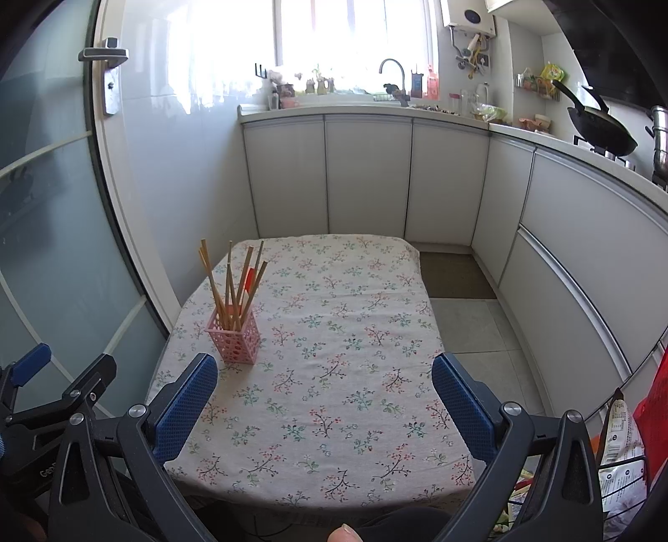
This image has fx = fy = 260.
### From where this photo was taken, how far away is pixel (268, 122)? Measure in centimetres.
103.5 centimetres.

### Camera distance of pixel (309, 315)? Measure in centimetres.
59.0 centimetres.

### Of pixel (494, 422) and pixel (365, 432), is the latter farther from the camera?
Yes.

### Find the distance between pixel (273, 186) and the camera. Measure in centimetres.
123.6 centimetres.

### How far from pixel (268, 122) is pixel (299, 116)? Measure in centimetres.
15.4 centimetres.

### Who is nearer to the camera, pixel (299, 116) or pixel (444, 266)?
Pixel (299, 116).

